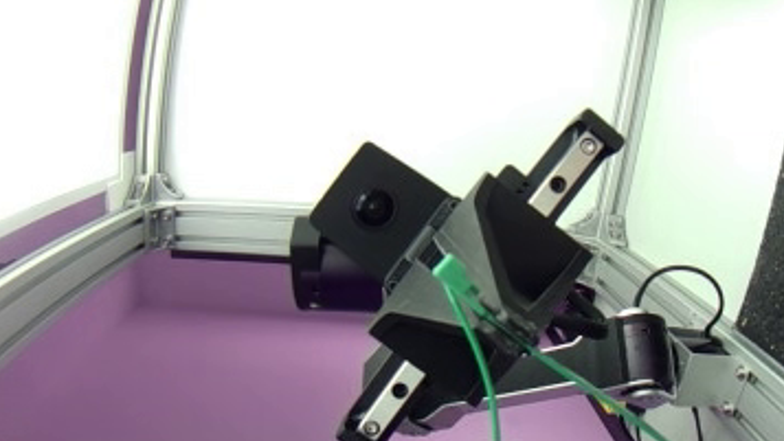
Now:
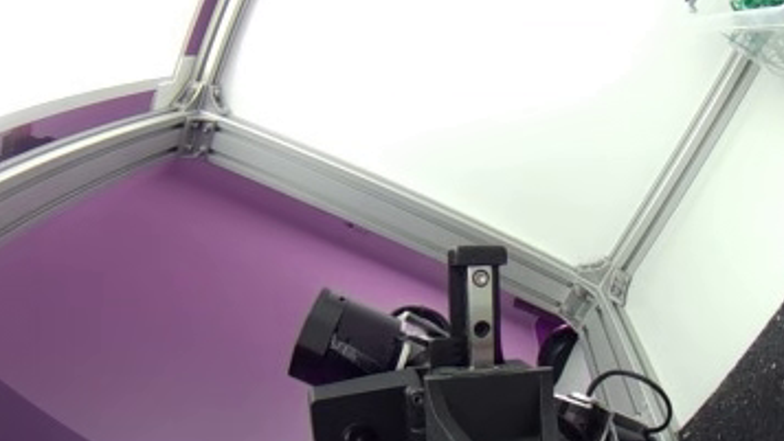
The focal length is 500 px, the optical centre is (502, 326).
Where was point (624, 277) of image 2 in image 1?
[617, 220]
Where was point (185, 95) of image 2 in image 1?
[136, 190]
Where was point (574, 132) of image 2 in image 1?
[520, 101]
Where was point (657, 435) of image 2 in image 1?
[716, 331]
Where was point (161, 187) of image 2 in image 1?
[135, 321]
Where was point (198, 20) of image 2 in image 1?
[127, 113]
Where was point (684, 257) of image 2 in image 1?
[668, 175]
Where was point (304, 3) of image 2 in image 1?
[223, 66]
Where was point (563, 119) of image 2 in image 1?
[506, 92]
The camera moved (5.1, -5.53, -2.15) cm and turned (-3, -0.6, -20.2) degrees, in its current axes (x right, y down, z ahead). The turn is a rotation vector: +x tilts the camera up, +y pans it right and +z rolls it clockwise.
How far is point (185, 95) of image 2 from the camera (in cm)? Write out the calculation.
Same point in image 1: (136, 190)
Lens distortion: too large to triangulate
Depth ≈ 60.5 cm
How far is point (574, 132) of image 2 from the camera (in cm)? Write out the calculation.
Same point in image 1: (520, 101)
Lens distortion: too large to triangulate
Depth ≈ 71.8 cm
